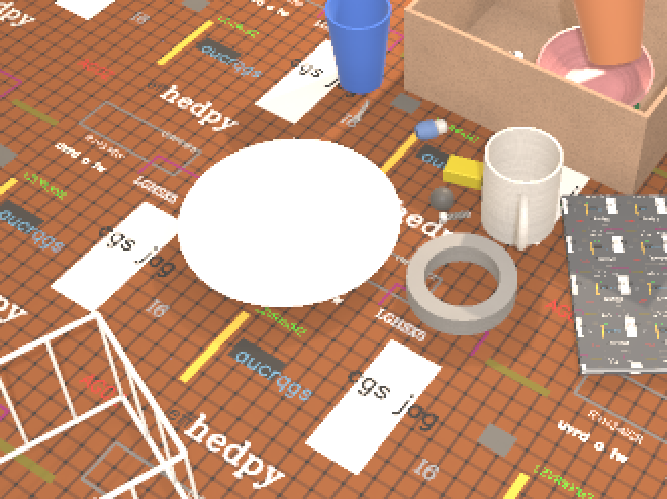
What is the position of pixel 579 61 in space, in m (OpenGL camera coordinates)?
(0.281, 0.216, -1.372)

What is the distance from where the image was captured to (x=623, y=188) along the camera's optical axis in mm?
1294

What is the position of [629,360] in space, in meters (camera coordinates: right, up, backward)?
(0.282, -0.106, -1.150)

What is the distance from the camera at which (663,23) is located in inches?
53.48

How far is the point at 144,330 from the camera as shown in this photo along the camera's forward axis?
3.993 ft

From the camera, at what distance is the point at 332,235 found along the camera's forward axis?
1276 millimetres

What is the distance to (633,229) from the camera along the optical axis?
4.107 feet

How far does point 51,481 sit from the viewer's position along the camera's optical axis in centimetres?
111.8

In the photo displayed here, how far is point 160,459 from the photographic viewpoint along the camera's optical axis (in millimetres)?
1119

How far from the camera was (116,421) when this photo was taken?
115.4 cm

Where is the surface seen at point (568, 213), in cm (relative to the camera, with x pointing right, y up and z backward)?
(24.8, 3.8, -127.0)

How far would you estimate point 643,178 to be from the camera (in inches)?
51.30
